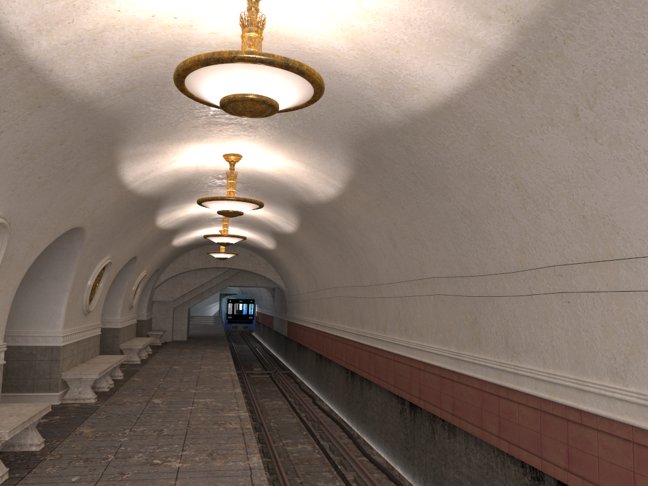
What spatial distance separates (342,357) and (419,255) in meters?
6.31

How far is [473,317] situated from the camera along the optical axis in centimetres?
661

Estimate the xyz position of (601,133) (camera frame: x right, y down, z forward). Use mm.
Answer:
(1811, -717, 3662)

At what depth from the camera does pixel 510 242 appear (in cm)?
539

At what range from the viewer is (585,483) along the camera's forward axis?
4.61 metres

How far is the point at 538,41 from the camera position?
3489mm

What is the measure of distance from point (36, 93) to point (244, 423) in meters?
5.58

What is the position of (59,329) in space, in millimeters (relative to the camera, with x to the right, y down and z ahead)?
(-4512, 1475, 9584)

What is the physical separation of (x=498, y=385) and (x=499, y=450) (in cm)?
77

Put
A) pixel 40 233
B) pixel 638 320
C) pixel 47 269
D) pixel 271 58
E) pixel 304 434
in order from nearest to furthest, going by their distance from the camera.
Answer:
pixel 271 58 < pixel 638 320 < pixel 40 233 < pixel 47 269 < pixel 304 434

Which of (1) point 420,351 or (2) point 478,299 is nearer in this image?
(2) point 478,299

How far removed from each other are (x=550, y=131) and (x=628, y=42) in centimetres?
104

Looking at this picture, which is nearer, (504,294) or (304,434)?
(504,294)

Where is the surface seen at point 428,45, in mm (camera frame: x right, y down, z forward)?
(775, -1464, 4155)

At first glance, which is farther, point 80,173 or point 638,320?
point 80,173

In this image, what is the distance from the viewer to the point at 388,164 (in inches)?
260

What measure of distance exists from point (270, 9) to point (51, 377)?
25.7 feet

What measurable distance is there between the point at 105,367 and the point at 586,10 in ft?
32.7

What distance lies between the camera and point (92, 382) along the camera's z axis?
9.72 m

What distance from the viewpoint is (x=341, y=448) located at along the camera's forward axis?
10.5 meters

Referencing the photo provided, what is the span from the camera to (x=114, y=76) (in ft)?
16.1

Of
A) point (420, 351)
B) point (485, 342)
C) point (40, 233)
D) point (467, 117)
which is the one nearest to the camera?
point (467, 117)

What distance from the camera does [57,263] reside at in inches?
369
